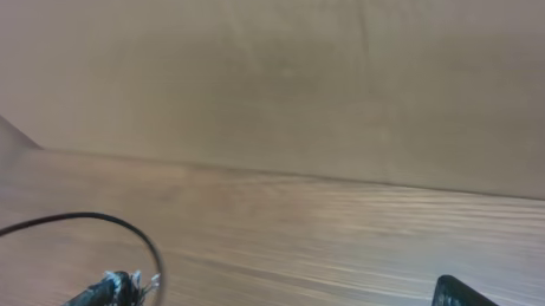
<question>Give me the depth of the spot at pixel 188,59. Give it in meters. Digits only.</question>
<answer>0.488</answer>
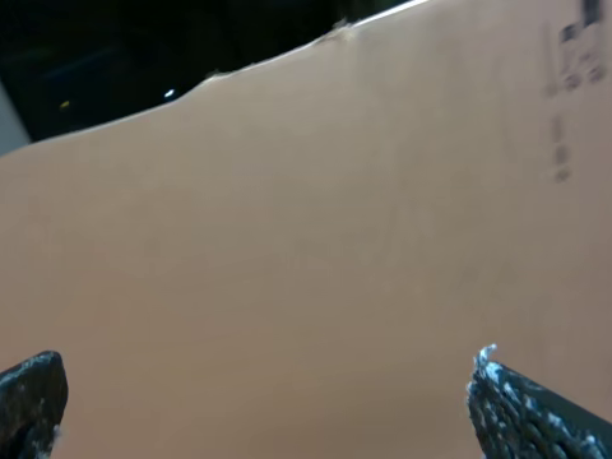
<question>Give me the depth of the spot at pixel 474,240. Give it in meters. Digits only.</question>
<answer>0.530</answer>
